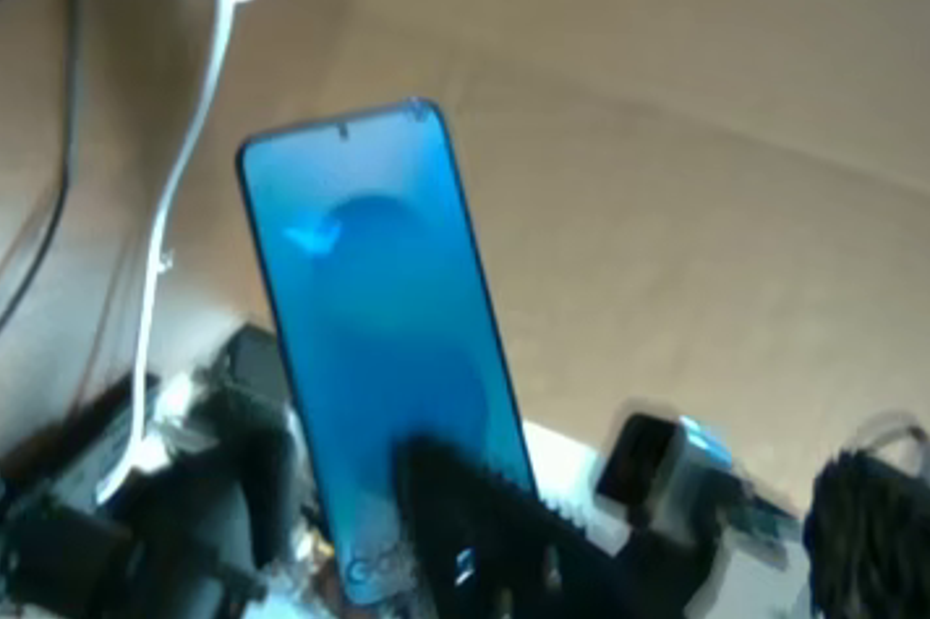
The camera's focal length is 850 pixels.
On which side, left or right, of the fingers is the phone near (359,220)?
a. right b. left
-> b
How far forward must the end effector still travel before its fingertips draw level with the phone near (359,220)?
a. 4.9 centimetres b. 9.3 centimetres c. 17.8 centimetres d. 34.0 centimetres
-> c
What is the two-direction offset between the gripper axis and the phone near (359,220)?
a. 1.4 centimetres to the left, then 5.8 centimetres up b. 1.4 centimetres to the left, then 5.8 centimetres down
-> b
